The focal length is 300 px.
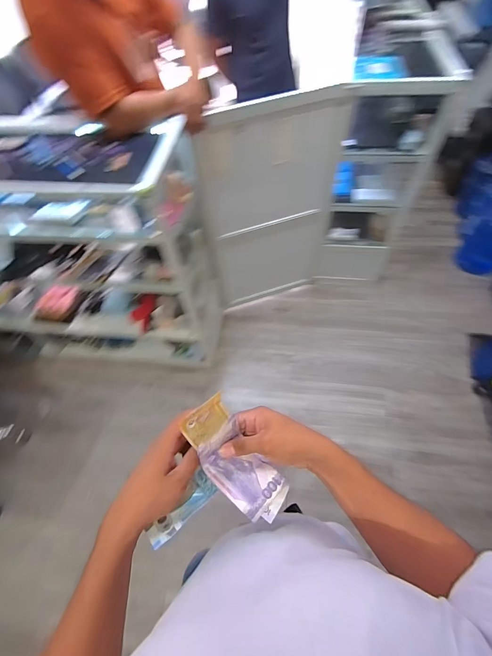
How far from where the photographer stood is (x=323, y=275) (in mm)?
1747

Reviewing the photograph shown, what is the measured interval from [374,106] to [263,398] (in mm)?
1411

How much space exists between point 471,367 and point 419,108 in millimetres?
1181

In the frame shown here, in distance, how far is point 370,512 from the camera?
375 millimetres

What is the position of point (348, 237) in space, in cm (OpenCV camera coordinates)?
(55.3, -49.2, 163.6)

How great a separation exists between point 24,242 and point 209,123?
2.797 feet

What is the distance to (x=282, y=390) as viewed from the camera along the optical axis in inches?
62.18

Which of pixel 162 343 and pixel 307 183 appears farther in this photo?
pixel 162 343

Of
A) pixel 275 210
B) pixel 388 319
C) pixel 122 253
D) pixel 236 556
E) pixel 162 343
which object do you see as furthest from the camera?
pixel 388 319

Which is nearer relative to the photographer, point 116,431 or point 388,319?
point 116,431

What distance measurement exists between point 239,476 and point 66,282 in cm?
141.8

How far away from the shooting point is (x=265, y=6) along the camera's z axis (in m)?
1.202

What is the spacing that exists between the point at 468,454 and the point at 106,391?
5.664 ft

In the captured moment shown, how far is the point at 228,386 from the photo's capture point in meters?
1.519

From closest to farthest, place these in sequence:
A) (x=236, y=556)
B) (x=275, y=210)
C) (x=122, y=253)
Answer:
(x=236, y=556)
(x=122, y=253)
(x=275, y=210)

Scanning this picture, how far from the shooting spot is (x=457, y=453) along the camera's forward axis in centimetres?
133.1

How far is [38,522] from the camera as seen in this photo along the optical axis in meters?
1.333

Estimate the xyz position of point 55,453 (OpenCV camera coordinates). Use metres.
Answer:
(-0.907, 0.597, 1.439)

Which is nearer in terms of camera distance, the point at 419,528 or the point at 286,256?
the point at 419,528

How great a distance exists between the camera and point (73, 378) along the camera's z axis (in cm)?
157.3

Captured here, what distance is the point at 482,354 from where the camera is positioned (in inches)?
57.29

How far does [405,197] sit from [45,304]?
1819 mm

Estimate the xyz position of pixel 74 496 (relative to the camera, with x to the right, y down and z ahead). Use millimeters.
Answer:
(-798, 785, 1405)
